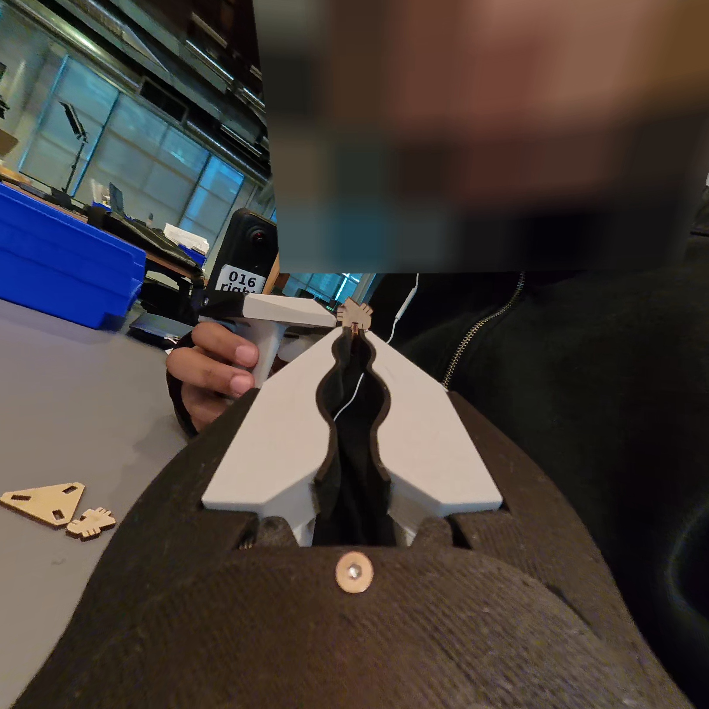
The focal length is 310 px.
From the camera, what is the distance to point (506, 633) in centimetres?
4.3

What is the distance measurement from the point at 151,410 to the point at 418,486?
0.28 m

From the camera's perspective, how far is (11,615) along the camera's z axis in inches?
4.11

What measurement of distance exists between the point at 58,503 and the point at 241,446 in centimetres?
13.8

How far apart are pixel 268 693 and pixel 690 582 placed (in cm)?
20.5

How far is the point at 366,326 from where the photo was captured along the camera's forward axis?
0.15m

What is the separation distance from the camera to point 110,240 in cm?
51.3

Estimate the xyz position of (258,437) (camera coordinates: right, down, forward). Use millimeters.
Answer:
(-24, 21, 79)

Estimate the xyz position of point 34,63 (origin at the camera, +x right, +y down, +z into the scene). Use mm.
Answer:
(-4491, -4071, 4530)

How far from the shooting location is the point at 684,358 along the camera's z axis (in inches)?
6.31

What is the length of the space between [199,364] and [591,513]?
0.796 feet

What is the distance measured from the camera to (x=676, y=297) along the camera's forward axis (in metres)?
0.18

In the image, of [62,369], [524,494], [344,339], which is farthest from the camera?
[62,369]

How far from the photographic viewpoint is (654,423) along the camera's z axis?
0.16 metres

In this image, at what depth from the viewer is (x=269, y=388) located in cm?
9.5

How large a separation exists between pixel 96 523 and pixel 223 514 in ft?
0.44

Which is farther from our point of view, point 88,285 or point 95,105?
point 95,105

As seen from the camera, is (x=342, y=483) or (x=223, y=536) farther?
(x=342, y=483)

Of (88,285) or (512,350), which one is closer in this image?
(512,350)

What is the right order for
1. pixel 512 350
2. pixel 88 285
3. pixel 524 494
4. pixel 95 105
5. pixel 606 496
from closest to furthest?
pixel 524 494, pixel 606 496, pixel 512 350, pixel 88 285, pixel 95 105

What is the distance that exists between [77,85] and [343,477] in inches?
302.10

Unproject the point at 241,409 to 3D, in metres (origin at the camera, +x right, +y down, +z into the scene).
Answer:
(-0.032, 0.015, 0.088)

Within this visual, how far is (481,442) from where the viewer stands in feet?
0.25
